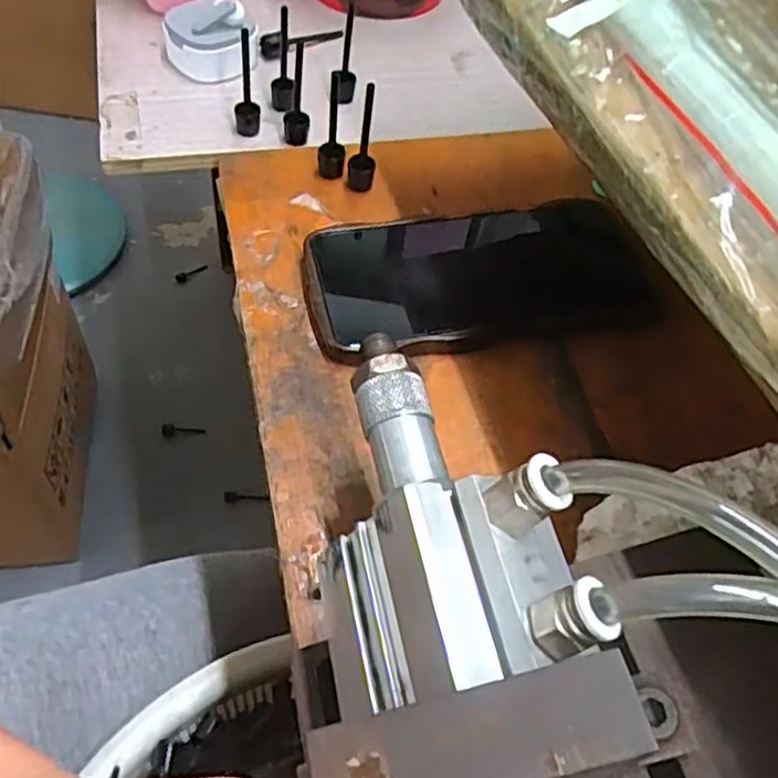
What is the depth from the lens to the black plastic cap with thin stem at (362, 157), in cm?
38.0
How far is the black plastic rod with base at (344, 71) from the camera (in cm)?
43.8
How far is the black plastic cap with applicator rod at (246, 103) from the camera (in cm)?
40.9
